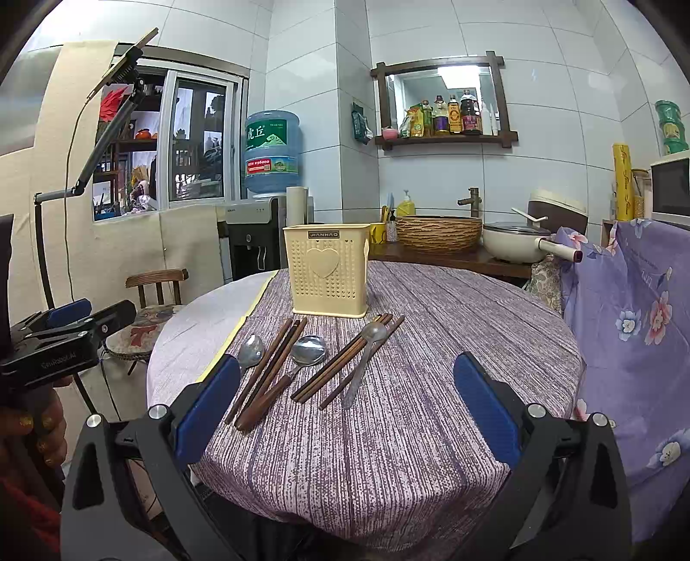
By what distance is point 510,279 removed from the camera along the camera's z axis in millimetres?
821

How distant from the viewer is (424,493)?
0.14 metres

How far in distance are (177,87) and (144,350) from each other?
1.14m

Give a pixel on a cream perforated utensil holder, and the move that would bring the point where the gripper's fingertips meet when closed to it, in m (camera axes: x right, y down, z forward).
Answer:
(328, 270), offset (-0.029, -0.051, 0.308)

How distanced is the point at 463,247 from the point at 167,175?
1.27 meters

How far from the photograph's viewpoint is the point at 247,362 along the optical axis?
1.017ft

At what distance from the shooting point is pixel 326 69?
0.99m

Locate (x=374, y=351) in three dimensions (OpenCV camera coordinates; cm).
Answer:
(3.8, 9.4, 33.9)

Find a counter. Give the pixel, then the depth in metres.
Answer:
(453,255), 0.953 metres

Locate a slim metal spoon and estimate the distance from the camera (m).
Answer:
(367, 354), 0.332 m

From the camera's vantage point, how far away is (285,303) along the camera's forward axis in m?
0.53

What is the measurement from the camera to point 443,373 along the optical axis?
0.28 metres

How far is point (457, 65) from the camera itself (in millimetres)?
978

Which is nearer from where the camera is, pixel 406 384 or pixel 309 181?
pixel 406 384

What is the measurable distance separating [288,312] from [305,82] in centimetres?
120.9

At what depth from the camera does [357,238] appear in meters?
0.41

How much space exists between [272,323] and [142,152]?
3.818 ft

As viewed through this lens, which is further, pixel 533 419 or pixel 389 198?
pixel 389 198

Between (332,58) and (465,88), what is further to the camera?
(465,88)

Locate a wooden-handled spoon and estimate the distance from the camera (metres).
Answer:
(293, 367), 0.308 metres

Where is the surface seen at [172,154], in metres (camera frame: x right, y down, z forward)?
(-0.781, -0.563, 0.916)

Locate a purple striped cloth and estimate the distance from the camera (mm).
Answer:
[431, 389], 256 mm

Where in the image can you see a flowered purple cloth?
(638, 328)
